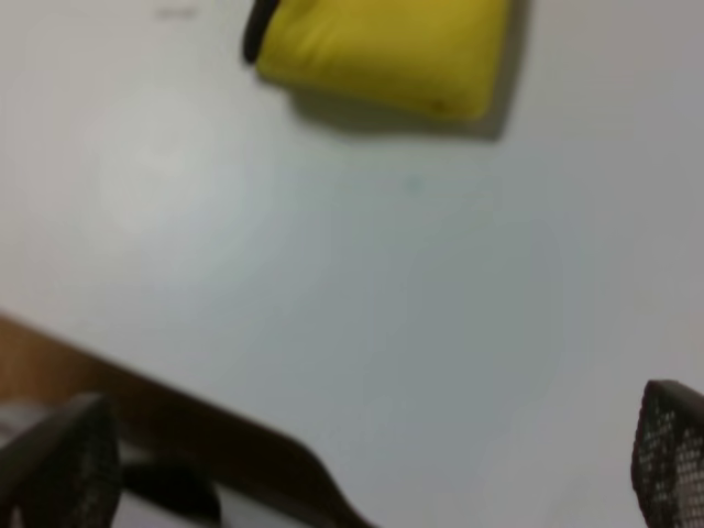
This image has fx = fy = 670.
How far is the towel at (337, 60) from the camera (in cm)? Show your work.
Actual size ~ 15.9 cm
Edge pixels: (244, 60), (501, 60)
Size in the image = 501 - 244 = 257 px
Distance = focal length * actual size / size in the image = 670 * 15.9 / 257 = 41.5 cm
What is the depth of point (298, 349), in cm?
39.4
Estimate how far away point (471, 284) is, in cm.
38.7
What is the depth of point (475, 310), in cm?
38.3
